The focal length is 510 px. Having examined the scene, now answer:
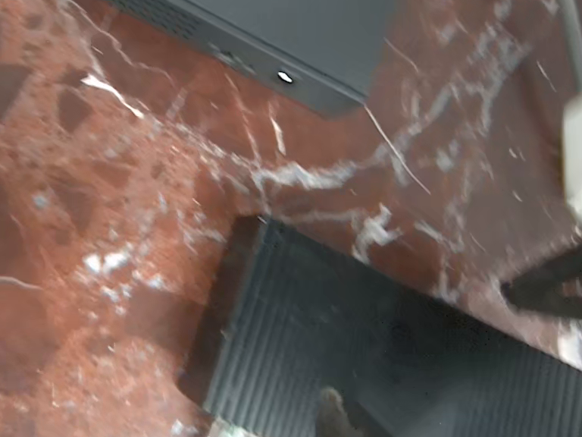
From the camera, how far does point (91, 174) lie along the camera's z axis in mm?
190

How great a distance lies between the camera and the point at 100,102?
193 millimetres

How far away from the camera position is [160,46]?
20.6 centimetres

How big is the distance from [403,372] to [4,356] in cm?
14.2

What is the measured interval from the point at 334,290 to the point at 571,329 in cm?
12.9

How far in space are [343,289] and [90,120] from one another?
0.11 metres

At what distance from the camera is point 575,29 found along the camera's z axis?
0.954 ft

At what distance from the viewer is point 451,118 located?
10.50 inches

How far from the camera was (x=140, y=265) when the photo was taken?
0.645 feet

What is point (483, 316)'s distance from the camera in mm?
264

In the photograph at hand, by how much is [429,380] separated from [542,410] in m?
0.05

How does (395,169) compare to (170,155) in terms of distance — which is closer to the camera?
(170,155)

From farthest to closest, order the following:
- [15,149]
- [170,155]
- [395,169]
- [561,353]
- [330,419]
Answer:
[561,353]
[395,169]
[170,155]
[15,149]
[330,419]

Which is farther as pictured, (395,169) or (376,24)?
(395,169)

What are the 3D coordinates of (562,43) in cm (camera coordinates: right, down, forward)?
(12.8, -8.4, 30.0)

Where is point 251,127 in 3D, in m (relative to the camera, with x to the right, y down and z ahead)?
(-0.017, -0.036, 0.222)

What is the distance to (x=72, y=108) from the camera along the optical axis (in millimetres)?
187

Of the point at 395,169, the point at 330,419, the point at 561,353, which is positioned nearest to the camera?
the point at 330,419

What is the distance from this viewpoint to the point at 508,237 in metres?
0.27

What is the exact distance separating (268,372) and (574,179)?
105 mm

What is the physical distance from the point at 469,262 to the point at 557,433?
0.06 meters

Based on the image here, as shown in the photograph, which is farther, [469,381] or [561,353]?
[561,353]

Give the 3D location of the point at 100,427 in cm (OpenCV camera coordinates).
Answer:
(-6.9, 7.1, 18.7)
